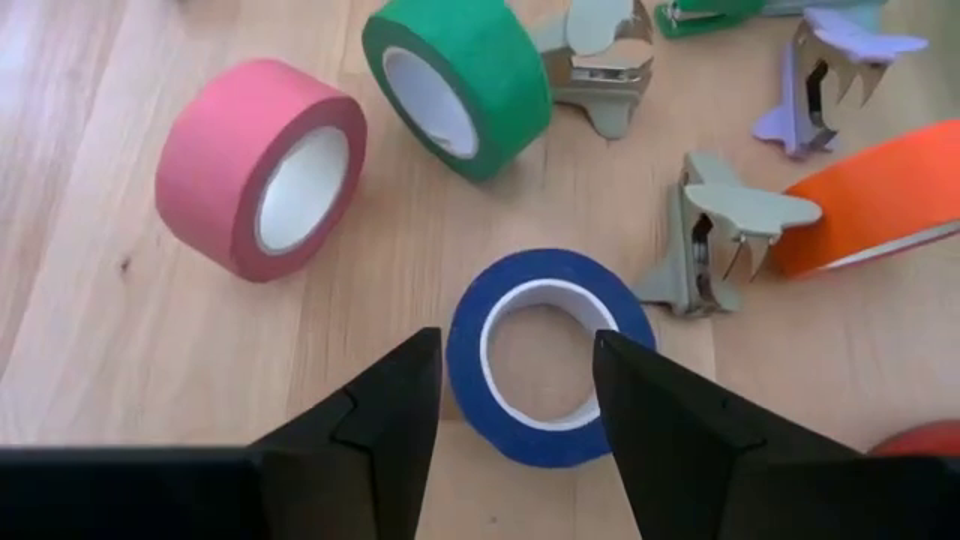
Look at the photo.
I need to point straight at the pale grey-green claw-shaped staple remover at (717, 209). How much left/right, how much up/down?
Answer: That's 0.055m right and 0.025m up.
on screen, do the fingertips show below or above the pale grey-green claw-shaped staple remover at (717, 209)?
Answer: In the photo, the fingertips are below the pale grey-green claw-shaped staple remover at (717, 209).
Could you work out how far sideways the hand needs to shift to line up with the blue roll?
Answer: Approximately 0.014m right.
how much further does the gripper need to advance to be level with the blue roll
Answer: That'd be 0.041m.
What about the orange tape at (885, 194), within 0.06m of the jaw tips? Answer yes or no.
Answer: No
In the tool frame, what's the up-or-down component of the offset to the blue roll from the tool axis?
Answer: Nudge it 0.002m up.
